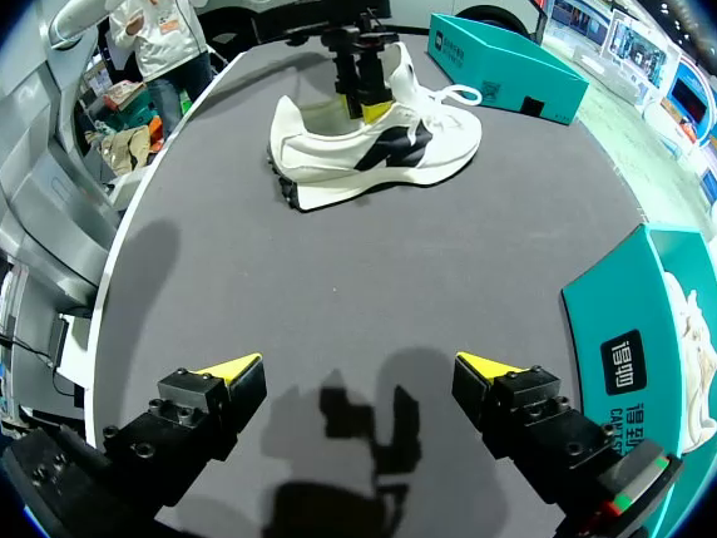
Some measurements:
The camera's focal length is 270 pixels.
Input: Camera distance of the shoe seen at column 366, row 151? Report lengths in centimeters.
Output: 25 cm
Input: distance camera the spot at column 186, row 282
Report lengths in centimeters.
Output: 27 cm
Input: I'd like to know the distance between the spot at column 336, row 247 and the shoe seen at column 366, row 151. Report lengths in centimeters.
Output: 11 cm
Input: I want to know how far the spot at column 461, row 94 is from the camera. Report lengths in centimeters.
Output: 44 cm
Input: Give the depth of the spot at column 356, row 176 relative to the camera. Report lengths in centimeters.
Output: 28 cm
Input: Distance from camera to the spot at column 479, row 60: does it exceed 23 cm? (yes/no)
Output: yes
